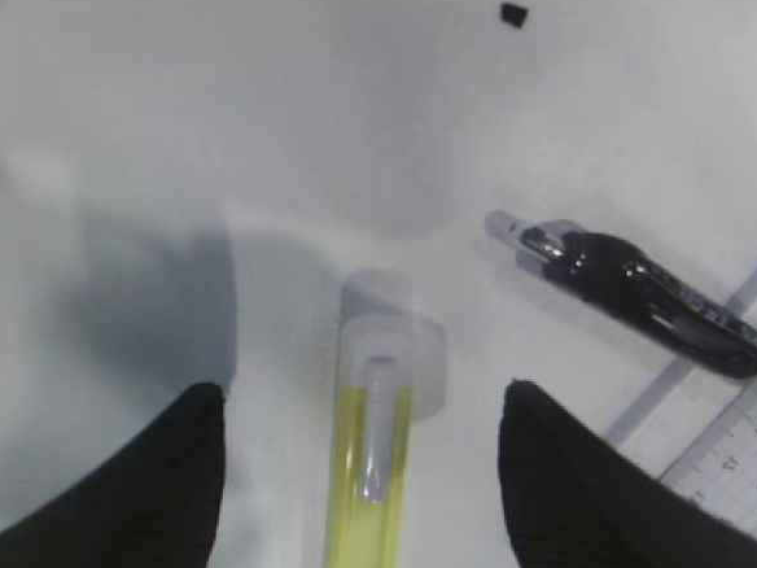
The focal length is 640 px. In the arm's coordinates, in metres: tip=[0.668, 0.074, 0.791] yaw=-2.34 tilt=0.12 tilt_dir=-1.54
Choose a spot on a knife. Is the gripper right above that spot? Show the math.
Knife: pixel (655, 300)
Where the gripper would land: (355, 392)
Offset right in the image ≈ 0.060 m
Offset up in the image ≈ 0.022 m
Image right, in the arm's axes = (cos(yaw), sin(yaw)) = (cos(-2.34), sin(-2.34)) = (-0.696, -0.718)
Image up, in the arm's axes = (-sin(yaw), cos(yaw)) = (0.718, -0.696)
Move = offset right × image right + offset up × image up = 0.060 × (-0.696, -0.718) + 0.022 × (0.718, -0.696) = (-0.026, -0.058) m
Goal = tip + move = (0.668, 0.074) + (-0.026, -0.058) = (0.642, 0.016) m
Length of the move = √((-0.026)² + (-0.058)²) = 0.064 m
Lined up (within 0.02 m)? 0.064 ≥ 0.02, so no
